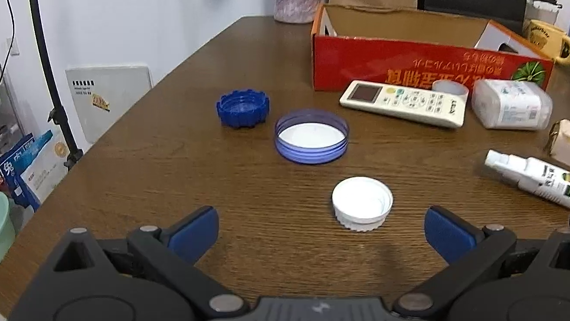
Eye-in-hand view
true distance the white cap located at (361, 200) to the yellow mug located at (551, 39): 25.1 inches.
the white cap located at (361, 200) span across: 1.6 inches.
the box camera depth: 13.9 inches.
